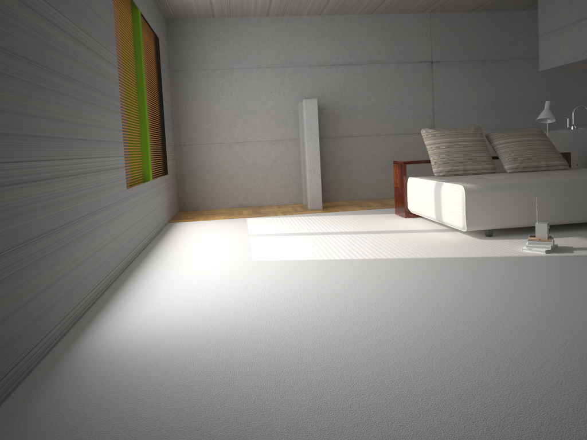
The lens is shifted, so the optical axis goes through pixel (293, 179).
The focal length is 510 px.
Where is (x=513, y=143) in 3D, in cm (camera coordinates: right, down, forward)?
(272, -44, 625)

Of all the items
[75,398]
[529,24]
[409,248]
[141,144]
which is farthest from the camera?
[529,24]

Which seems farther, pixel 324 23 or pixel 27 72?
pixel 324 23

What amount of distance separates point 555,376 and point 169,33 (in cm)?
762

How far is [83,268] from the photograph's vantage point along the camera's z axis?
10.4ft

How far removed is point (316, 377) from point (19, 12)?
2.17 meters

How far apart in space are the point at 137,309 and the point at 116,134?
168cm

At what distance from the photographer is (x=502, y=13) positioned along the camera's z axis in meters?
8.85

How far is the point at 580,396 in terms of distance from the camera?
1.86m

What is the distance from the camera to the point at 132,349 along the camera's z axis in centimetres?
252

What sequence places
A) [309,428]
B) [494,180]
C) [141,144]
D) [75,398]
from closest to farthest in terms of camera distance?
[309,428]
[75,398]
[494,180]
[141,144]

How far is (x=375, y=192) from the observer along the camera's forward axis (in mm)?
8775

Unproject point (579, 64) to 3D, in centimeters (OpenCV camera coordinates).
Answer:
(419, -169, 743)

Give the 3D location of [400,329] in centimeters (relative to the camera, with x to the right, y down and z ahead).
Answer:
(55, 77, 262)

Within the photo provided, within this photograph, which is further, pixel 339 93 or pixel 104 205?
pixel 339 93

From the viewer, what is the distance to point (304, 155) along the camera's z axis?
8.24 m

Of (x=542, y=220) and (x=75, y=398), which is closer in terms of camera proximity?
(x=75, y=398)

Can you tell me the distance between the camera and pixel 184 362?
7.66 feet

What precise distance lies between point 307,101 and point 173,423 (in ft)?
20.2

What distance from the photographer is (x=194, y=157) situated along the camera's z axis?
8394 mm

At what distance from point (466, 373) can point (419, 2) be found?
23.0 feet

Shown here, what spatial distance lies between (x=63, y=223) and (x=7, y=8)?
3.84ft

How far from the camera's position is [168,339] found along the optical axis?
8.66ft
